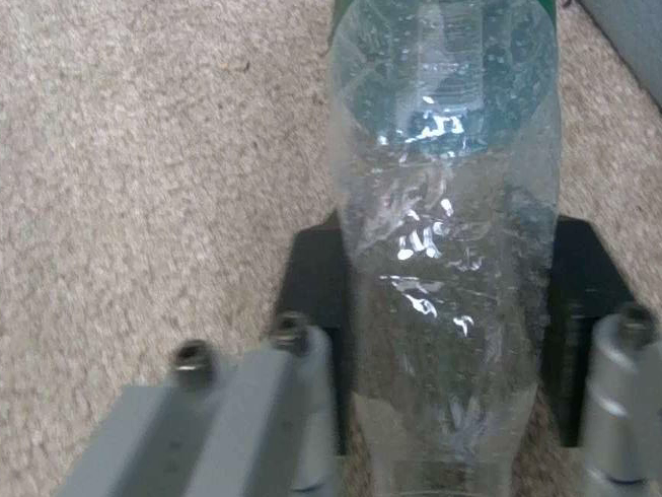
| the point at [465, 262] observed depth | 9.3 centimeters |
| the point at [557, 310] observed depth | 9.6 centimeters |
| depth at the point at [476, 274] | 9.3 centimeters |
